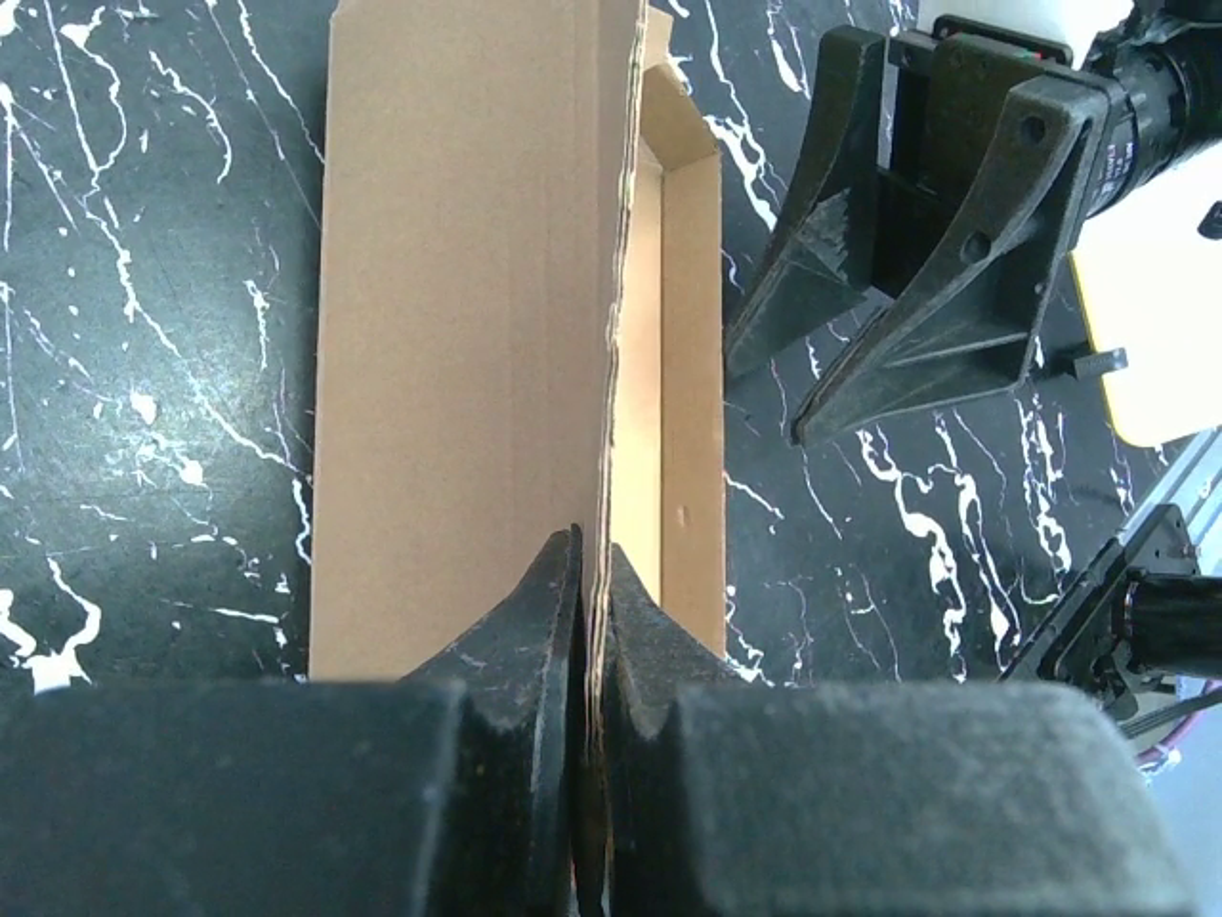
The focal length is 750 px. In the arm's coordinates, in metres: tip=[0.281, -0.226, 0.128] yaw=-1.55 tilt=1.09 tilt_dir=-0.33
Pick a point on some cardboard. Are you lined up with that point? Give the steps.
Cardboard: pixel (669, 491)
Where the gripper would land if lowered vertically: (402, 555)
Offset right in the image ~ 0.104 m
Offset up in the image ~ 0.025 m
Image right, in the arm's axes = (cos(yaw), sin(yaw)) = (cos(-1.55), sin(-1.55)) = (0.021, -1.000)
Image up, in the arm's axes = (-sin(yaw), cos(yaw)) = (1.000, 0.021)
Move = offset right * image right + offset up * image up = 0.104 * (0.021, -1.000) + 0.025 * (1.000, 0.021) = (0.027, -0.103) m
Goal = tip + move = (0.281, -0.226) + (0.027, -0.103) = (0.308, -0.329) m
Length of the move = sqrt(0.027**2 + (-0.103)**2) = 0.106 m
Lined up (within 0.02 m)? 0.106 >= 0.02, so no
